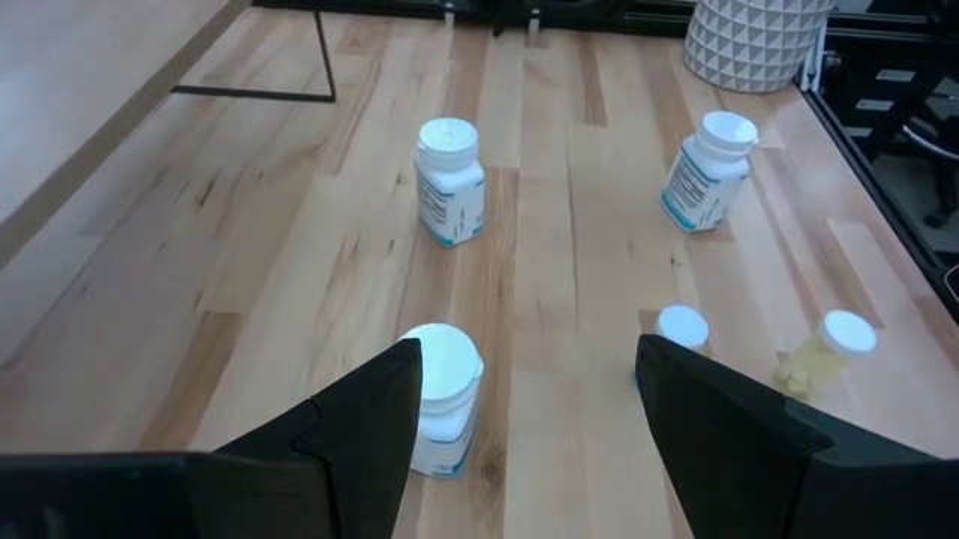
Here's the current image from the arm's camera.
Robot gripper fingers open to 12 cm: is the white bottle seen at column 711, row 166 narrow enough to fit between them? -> yep
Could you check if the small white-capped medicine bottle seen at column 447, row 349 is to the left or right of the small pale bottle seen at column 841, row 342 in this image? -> left
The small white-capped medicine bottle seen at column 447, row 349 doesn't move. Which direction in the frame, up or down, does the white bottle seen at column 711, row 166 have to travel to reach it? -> down
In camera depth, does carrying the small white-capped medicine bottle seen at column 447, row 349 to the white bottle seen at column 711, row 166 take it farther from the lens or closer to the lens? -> farther
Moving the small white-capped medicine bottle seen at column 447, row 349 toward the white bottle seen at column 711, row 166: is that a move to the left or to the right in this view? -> right
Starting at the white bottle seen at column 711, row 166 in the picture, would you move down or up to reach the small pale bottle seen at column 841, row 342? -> down
